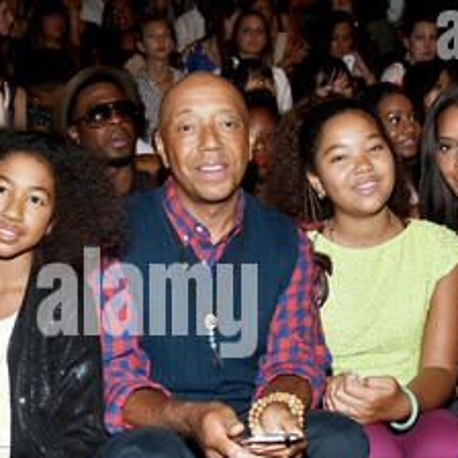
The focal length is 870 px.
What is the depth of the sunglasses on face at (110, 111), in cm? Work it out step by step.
Edge pixels: (76, 121), (142, 115)
True size ≈ 27.3 cm
Size in the image = √((142 - 76)² + (121 - 115)²) = 66 px
Distance from the camera = focal length · true size / size in the image = 870 · 27.3 / 66 = 359.9 cm
